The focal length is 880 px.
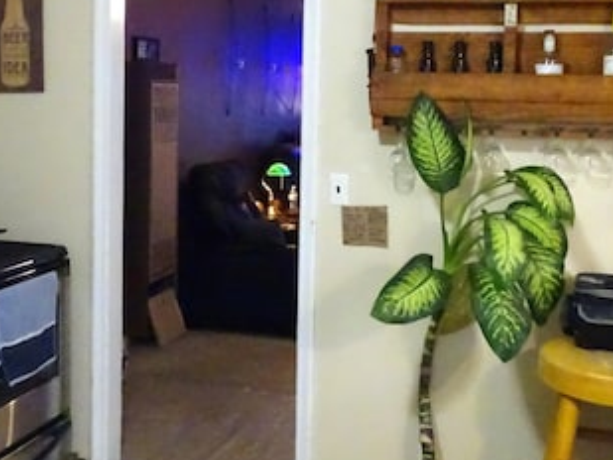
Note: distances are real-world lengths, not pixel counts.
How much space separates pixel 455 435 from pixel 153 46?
3090mm

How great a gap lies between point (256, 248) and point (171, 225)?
518mm

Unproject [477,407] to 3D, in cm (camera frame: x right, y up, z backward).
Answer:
(55, -56, -291)

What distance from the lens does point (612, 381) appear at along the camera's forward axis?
2.31 meters

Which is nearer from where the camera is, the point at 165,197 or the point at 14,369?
the point at 14,369

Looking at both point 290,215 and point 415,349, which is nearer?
point 415,349

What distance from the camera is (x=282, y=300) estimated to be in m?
5.13

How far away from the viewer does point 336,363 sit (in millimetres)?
3047

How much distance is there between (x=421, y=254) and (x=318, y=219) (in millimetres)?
399

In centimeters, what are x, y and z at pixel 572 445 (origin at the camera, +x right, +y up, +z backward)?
(71, -57, -244)

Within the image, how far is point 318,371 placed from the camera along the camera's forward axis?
10.1 ft

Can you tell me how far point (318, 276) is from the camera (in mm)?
3007

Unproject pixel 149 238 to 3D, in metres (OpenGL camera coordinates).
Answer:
(-0.88, -0.05, -4.92)

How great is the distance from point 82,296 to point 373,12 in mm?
1478

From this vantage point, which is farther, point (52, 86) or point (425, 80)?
point (52, 86)

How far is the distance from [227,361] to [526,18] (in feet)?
8.91

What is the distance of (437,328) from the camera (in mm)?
2786

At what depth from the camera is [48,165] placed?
10.6 ft

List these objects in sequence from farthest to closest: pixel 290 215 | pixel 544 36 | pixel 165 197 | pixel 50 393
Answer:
pixel 290 215, pixel 165 197, pixel 50 393, pixel 544 36

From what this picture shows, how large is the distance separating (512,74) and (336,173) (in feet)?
2.19

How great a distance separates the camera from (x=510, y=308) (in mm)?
2400

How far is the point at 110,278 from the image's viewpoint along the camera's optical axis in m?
3.27

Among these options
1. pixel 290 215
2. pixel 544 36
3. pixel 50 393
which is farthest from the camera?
pixel 290 215
